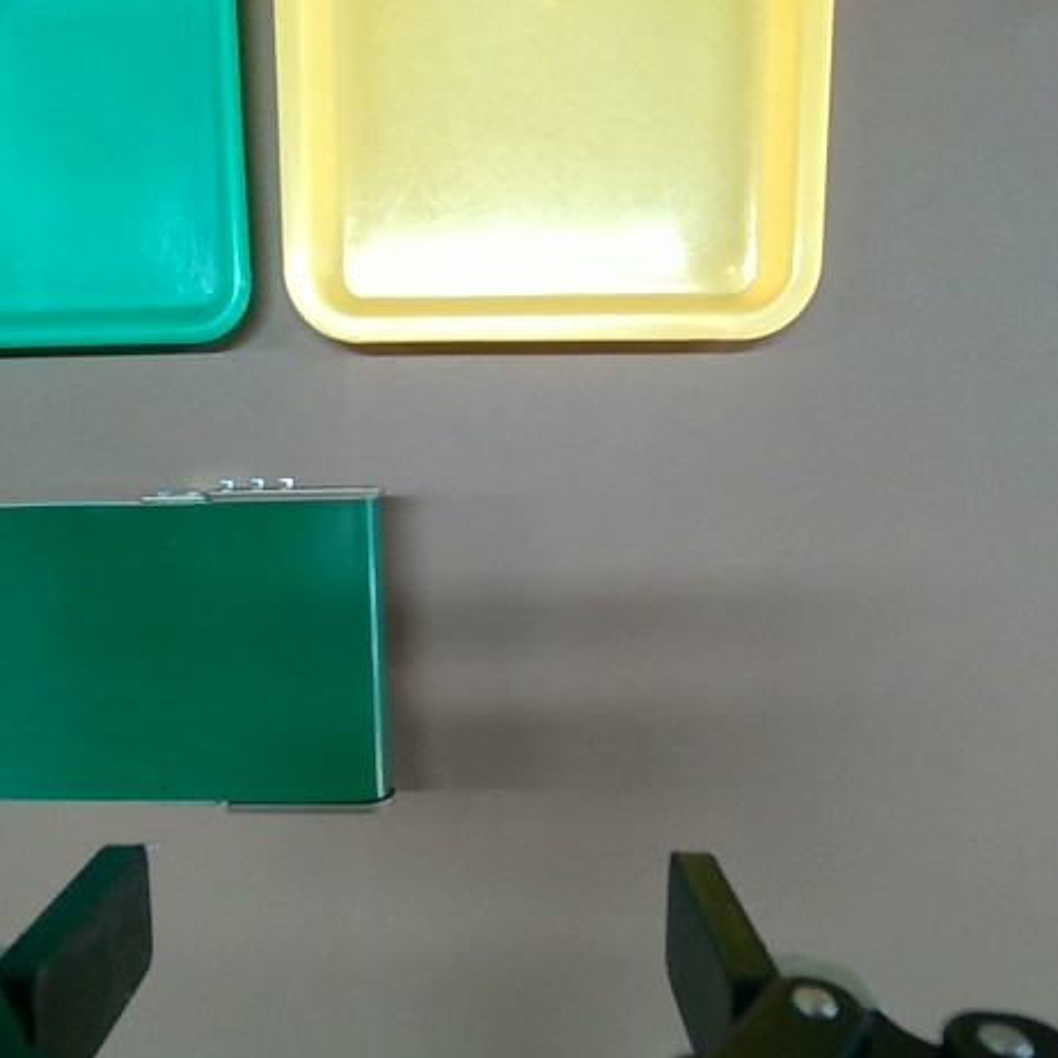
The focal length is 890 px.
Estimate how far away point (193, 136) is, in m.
0.460
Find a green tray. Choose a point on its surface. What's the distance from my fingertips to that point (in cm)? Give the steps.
Where the fingertips would meet: at (417, 876), depth ≈ 16.4 cm
Green tray: at (44, 651), depth ≈ 43.3 cm
Forward = object depth - fingertip depth = 43.3 - 16.4 = 26.9 cm
Right of the fingertips ≈ -20.1 cm
Down from the fingertips ≈ -1.2 cm
Straight-line distance = √(forward² + right² + down²) = √(26.9² + (-20.1)² + (-1.2)²) = 33.6 cm
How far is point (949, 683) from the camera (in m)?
0.484
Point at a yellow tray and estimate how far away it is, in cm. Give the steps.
Pixel: (511, 170)
Edge pixels: (282, 171), (823, 171)
Span in the image = 823 - 282 = 541 px
True span ≈ 26.4 cm
Depth = focal length · true span / span in the image = 890 · 26.4 / 541 = 43.4 cm
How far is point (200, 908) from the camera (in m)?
0.525
